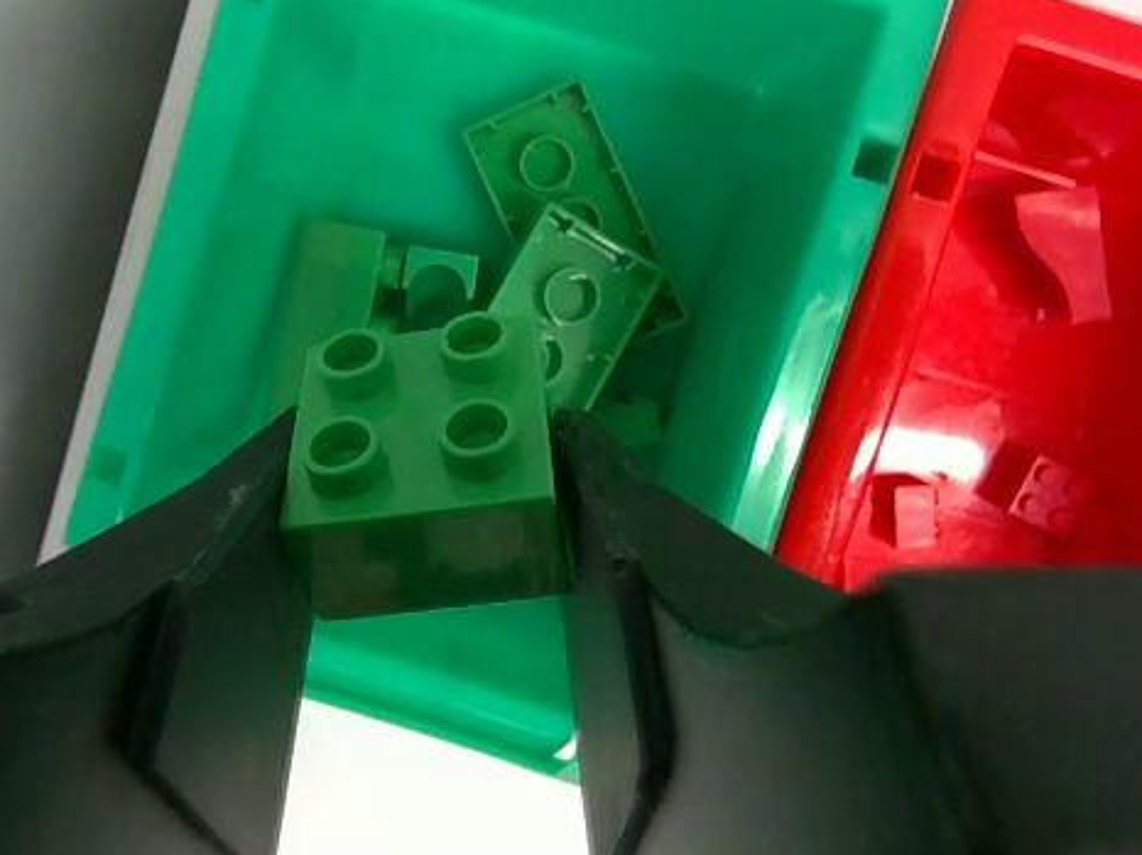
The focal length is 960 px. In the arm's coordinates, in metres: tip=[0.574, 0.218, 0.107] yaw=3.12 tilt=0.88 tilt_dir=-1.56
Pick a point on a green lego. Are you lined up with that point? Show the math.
Green lego: pixel (422, 478)
Spot straight below the gripper: (436, 427)
Error right in the picture ≈ 0.001 m
Error up in the picture ≈ -0.003 m
Picture right, in the arm's axes = (cos(yaw), sin(yaw)) = (cos(3.12), sin(3.12)) = (-1.000, 0.022)
Picture up, in the arm's axes = (-sin(yaw), cos(yaw)) = (-0.022, -1.000)
Move = error right · picture right + error up · picture up = 0.001 · (-1.000, 0.022) + (-0.003) · (-0.022, -1.000) = (-0.001, 0.003) m
Target = tip + move = (0.574, 0.218) + (-0.001, 0.003) = (0.573, 0.221) m
Length of the move = √((-0.001)² + 0.003²) = 0.003 m
Lined up (within 0.02 m)? 0.003 < 0.02, so yes
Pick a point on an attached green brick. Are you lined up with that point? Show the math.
Attached green brick: pixel (574, 278)
Spot straight below the gripper: (436, 427)
Error right in the picture ≈ 0.024 m
Error up in the picture ≈ 0.026 m
Picture right, in the arm's axes = (cos(yaw), sin(yaw)) = (cos(3.12), sin(3.12)) = (-1.000, 0.022)
Picture up, in the arm's axes = (-sin(yaw), cos(yaw)) = (-0.022, -1.000)
Move = error right · picture right + error up · picture up = 0.024 · (-1.000, 0.022) + 0.026 · (-0.022, -1.000) = (-0.025, -0.025) m
Target = tip + move = (0.574, 0.218) + (-0.025, -0.025) = (0.549, 0.193) m
Length of the move = √((-0.025)² + (-0.025)²) = 0.035 m
Lined up (within 0.02 m)? 0.035 ≥ 0.02, so no
